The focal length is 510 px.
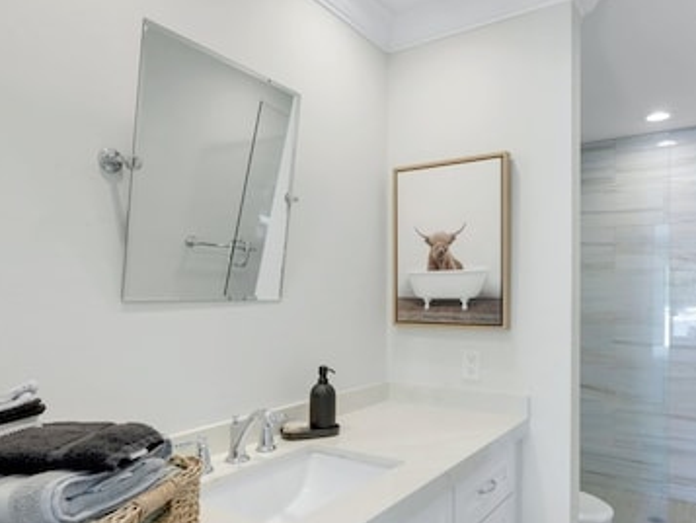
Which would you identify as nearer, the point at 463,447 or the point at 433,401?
the point at 463,447

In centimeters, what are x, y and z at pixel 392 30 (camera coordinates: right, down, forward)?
(19, -89, 210)

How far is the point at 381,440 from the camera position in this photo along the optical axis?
4.83 feet

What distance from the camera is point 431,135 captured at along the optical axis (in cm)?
199

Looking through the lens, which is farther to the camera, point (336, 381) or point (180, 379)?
point (336, 381)

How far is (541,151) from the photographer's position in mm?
1708

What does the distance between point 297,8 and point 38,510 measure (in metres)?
1.60

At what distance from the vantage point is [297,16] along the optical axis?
176 cm

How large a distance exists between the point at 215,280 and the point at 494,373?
988mm

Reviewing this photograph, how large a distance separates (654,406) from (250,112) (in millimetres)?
2850

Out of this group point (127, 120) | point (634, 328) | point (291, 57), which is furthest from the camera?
point (634, 328)

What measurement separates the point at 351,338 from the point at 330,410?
0.39 meters

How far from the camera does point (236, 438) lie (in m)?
1.34

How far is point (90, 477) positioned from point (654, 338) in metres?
3.15

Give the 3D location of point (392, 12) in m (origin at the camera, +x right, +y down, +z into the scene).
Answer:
(0.18, -0.93, 2.06)

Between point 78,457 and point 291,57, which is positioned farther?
point 291,57

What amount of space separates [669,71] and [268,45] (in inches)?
73.6

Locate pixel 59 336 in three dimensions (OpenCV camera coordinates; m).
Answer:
(-0.59, 0.16, 1.12)

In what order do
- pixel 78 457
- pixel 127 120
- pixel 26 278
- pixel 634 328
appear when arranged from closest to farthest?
1. pixel 78 457
2. pixel 26 278
3. pixel 127 120
4. pixel 634 328

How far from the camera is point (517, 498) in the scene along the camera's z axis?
1.63 m

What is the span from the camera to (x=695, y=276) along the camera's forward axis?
112 inches

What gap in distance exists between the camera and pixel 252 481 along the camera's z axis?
127 centimetres

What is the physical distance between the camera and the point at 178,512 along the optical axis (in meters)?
0.79
